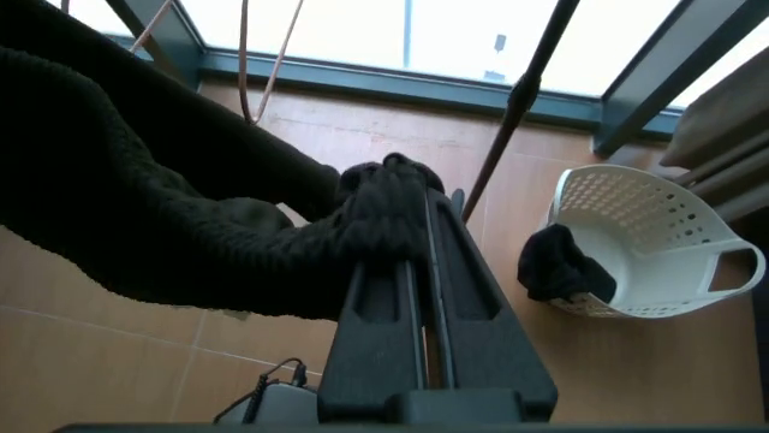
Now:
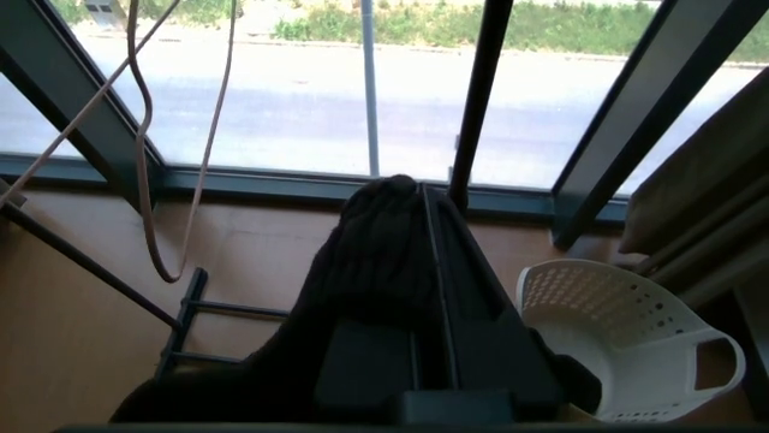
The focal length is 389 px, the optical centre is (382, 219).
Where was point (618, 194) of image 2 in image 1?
[672, 105]
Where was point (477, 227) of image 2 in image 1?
[517, 129]
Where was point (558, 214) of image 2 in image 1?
[604, 122]
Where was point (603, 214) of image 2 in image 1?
[651, 125]
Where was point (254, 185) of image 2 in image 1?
[295, 73]
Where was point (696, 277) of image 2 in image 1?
[735, 192]
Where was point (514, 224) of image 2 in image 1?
[556, 128]
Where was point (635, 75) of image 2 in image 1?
out of view
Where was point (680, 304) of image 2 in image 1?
[714, 216]
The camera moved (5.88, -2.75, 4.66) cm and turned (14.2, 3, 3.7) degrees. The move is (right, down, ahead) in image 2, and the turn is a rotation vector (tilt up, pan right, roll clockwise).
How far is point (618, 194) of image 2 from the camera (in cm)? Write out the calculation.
In image 1: (672, 105)
Lens distortion: small
With the camera's turn undone = (672, 105) rotated by (-14.2, -3, -3.7) degrees = (626, 190)
Shift in x = 626 - 618 = 8 px, too small to triangulate
Depth: about 141.3 cm
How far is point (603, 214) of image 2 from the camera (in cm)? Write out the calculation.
In image 1: (651, 125)
Lens distortion: small
With the camera's turn undone = (651, 125) rotated by (-14.2, -3, -3.7) degrees = (611, 209)
Shift in x = 611 - 603 = 8 px, too small to triangulate
Depth: about 139.8 cm
